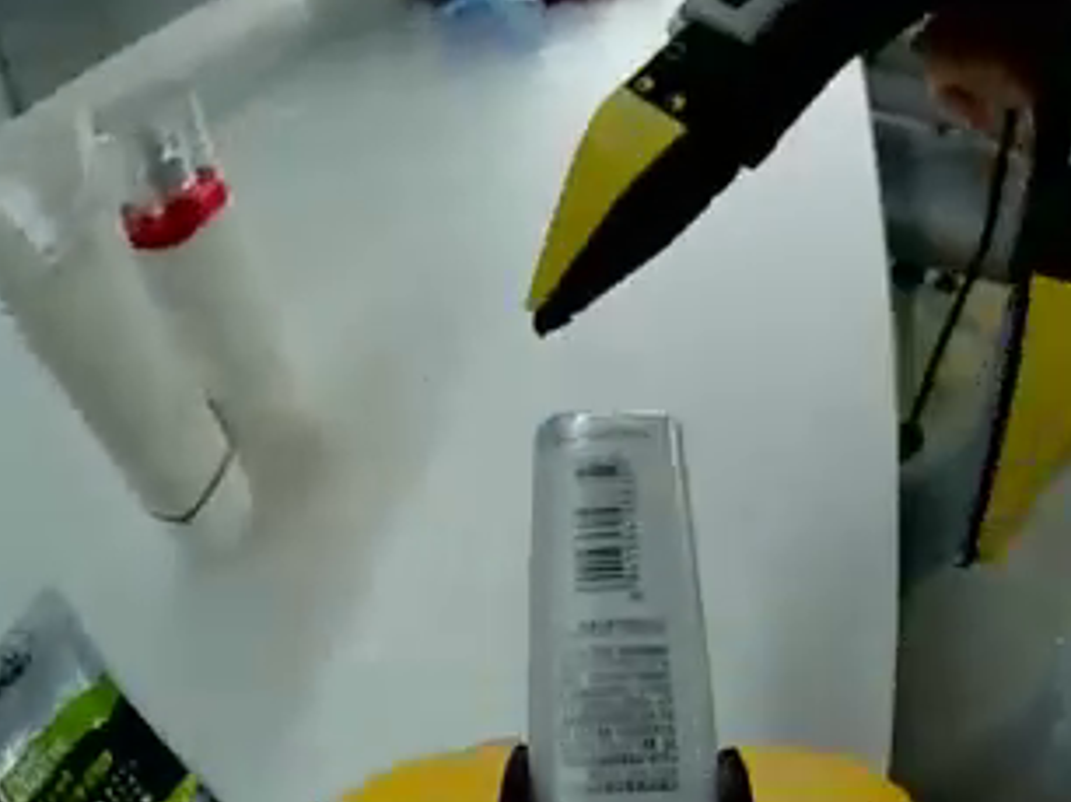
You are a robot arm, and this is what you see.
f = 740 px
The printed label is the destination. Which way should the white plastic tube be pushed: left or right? right
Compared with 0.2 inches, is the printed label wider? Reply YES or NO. YES
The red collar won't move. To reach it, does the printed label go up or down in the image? up
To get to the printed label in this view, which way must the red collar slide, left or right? right
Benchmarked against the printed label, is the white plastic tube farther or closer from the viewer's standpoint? farther
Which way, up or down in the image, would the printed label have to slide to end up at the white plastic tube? up
